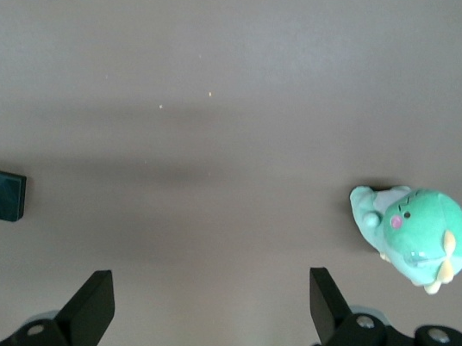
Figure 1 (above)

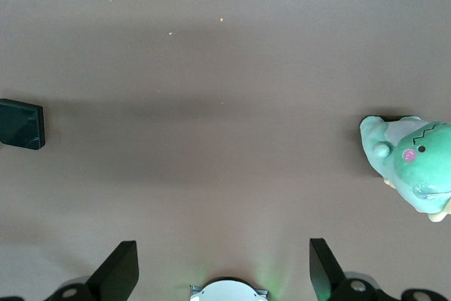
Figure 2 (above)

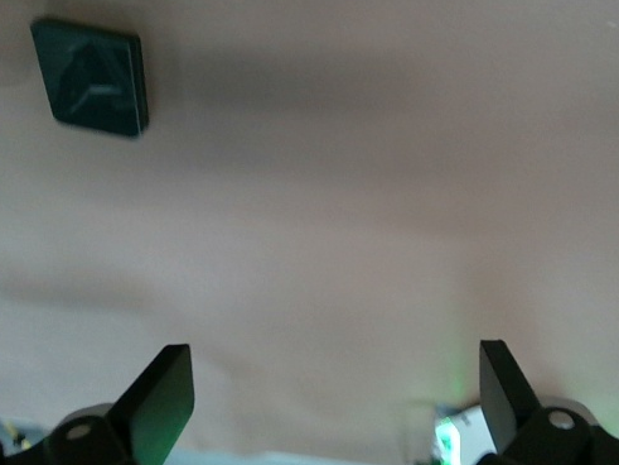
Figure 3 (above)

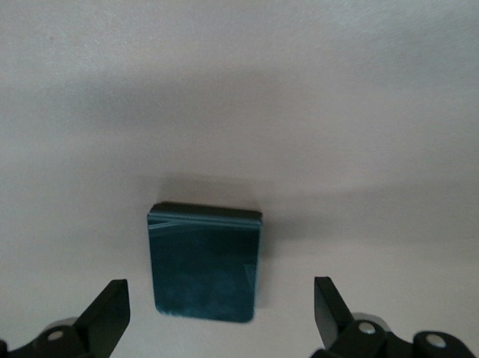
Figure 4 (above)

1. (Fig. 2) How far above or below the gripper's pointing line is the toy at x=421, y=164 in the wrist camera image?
0.4 cm up
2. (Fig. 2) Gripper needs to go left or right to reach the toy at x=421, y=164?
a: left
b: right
b
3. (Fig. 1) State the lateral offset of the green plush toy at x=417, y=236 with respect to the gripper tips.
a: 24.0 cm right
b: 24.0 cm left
a
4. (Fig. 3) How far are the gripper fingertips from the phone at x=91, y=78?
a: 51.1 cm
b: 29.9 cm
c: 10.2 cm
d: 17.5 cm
b
